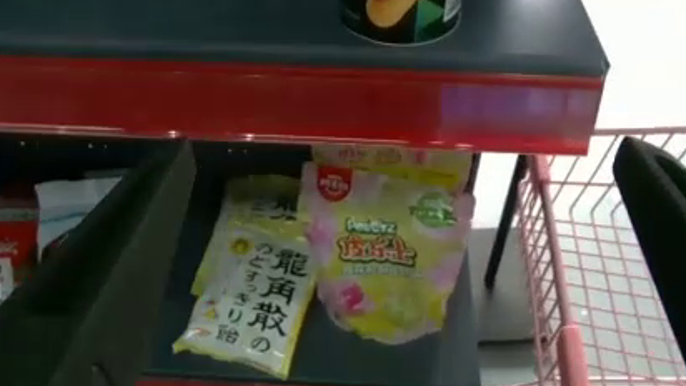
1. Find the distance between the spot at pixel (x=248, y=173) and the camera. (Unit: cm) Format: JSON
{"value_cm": 76.4}
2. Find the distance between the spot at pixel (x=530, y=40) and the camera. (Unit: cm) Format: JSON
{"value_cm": 27.4}
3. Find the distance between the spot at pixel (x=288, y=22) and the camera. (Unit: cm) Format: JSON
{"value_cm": 29.2}
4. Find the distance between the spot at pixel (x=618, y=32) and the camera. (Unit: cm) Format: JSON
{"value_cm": 203.6}
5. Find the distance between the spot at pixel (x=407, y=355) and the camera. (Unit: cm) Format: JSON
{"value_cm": 60.9}
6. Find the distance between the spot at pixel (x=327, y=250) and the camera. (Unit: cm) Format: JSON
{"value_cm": 56.2}
